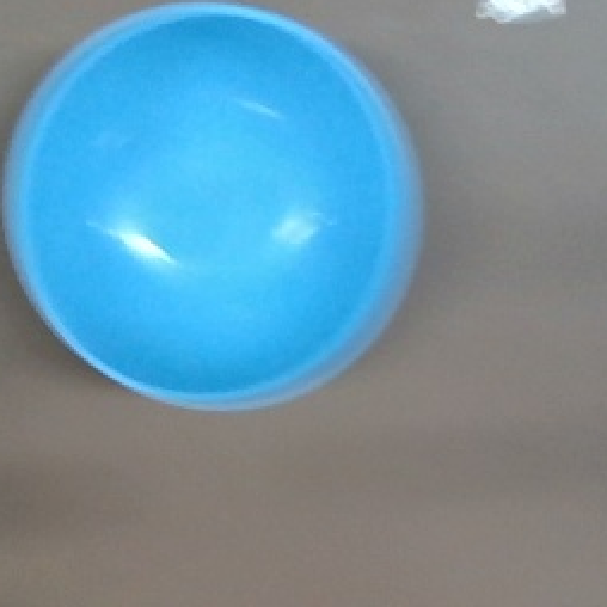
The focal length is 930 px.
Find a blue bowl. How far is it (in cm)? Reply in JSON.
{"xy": [211, 197], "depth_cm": 35.8}
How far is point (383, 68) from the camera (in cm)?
36.1
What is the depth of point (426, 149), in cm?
37.1
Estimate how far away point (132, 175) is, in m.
0.349
